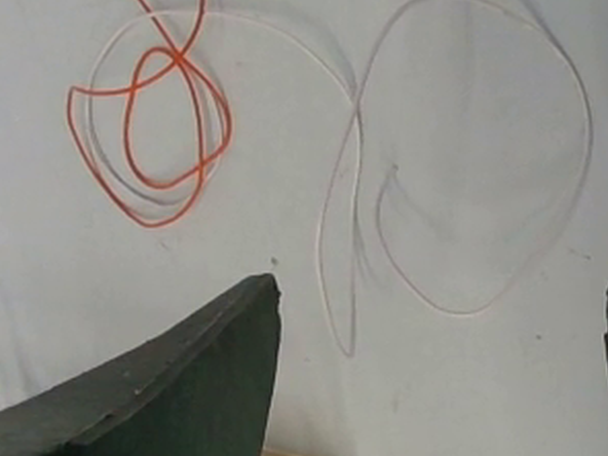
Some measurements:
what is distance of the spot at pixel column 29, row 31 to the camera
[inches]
approximately 16.8 inches

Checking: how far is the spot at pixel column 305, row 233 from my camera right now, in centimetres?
approximately 34.9 centimetres

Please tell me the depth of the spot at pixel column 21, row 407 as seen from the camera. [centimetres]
approximately 9.3 centimetres

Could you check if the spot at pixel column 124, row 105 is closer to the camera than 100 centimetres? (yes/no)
yes

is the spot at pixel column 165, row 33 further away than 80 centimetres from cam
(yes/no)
no

